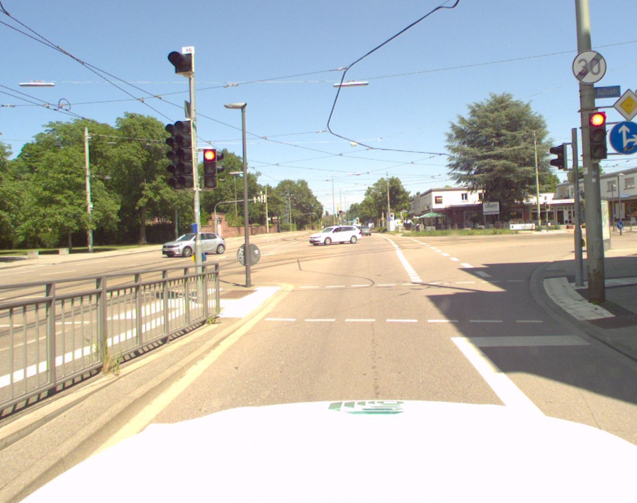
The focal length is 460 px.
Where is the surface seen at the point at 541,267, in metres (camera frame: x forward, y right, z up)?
(14.02, 7.06, -0.51)

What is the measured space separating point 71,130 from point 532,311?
5384cm

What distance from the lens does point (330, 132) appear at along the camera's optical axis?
19.9 metres

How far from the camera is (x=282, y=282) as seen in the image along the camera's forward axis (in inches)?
514

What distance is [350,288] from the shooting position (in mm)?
11385

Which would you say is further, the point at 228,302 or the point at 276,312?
the point at 228,302

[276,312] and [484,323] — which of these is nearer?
[484,323]

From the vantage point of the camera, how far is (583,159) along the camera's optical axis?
25.9 feet

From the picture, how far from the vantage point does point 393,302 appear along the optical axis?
9064mm

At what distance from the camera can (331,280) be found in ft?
42.9

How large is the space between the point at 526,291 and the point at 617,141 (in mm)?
3589

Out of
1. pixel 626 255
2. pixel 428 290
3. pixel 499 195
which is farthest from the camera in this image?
pixel 499 195

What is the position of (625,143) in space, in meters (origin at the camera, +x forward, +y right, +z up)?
(7.52, 5.36, 1.83)

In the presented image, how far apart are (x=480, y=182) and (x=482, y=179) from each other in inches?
75.1

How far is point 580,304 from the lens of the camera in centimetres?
785

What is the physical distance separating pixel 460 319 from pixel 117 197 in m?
47.3

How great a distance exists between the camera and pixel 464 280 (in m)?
11.9

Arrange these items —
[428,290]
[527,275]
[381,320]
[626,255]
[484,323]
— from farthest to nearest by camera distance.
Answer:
[626,255]
[527,275]
[428,290]
[381,320]
[484,323]

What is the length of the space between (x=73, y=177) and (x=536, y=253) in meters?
35.9

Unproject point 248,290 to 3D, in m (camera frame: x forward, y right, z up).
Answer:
(11.56, -1.64, -0.91)

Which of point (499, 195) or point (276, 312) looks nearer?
point (276, 312)

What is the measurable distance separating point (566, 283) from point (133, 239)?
56548mm

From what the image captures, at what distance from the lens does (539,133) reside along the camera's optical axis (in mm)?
57800
